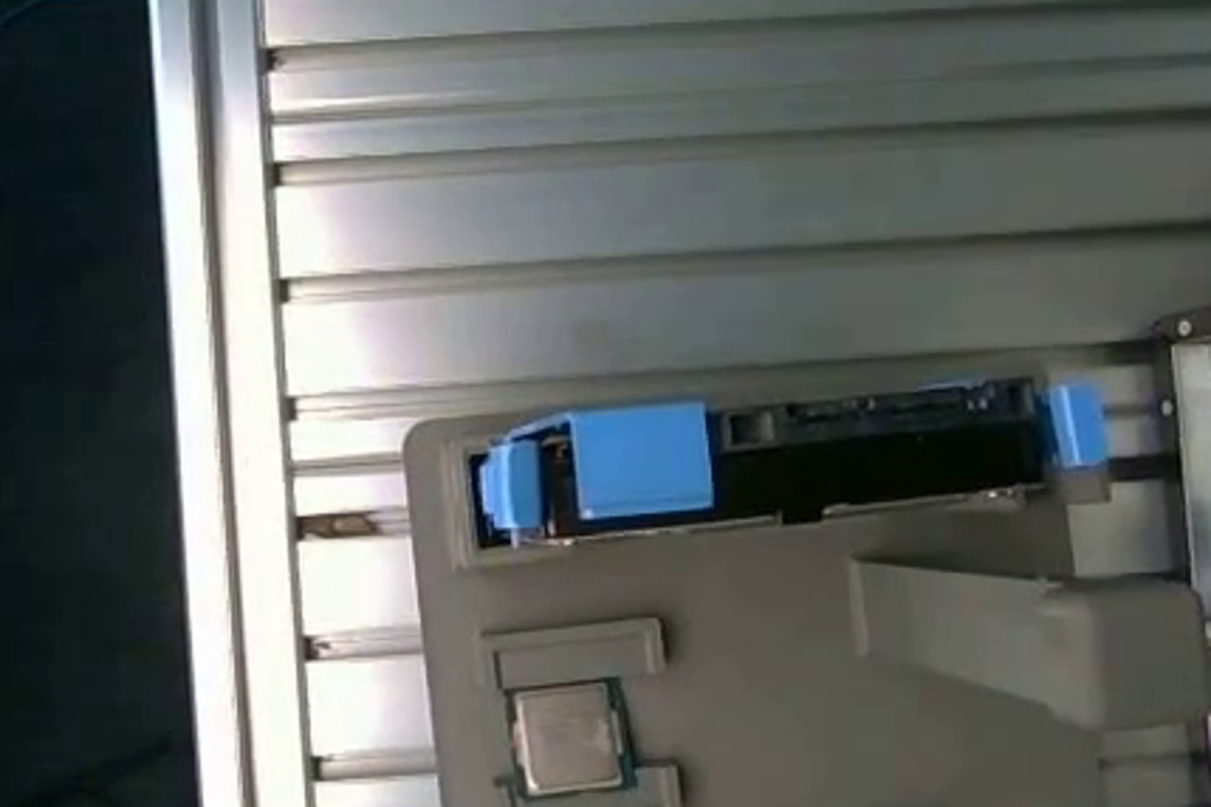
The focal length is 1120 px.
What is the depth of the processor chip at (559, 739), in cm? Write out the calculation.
Physical span ≈ 3.5 cm
Endpoints: (514, 745), (623, 733)
Apparent span = sqrt((623 - 514)^2 + (745 - 733)^2) = 110 px
Distance = focal length * physical span / apparent span = 1120 * 3.5 / 110 = 35.6 cm
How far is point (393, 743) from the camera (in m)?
0.370
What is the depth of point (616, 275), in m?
0.378
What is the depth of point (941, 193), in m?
0.380
